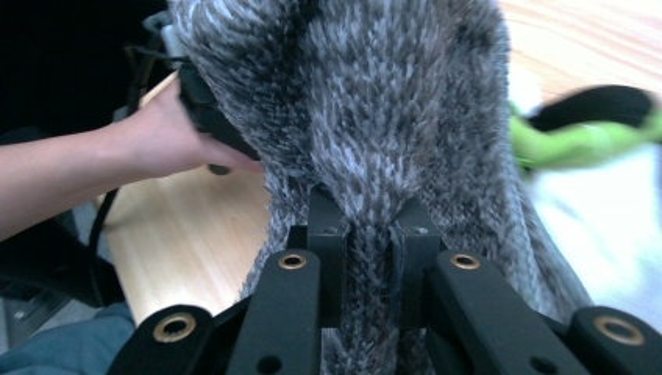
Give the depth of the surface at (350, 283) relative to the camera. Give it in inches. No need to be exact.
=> Approximately 3 in.
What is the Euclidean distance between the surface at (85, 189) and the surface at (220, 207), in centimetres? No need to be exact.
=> Approximately 11 cm.
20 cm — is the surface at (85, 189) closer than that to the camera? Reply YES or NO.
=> NO.
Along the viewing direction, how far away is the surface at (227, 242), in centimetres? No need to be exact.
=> Approximately 32 cm.
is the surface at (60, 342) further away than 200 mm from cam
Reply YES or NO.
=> YES.
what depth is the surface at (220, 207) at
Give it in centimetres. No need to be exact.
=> Approximately 34 cm.
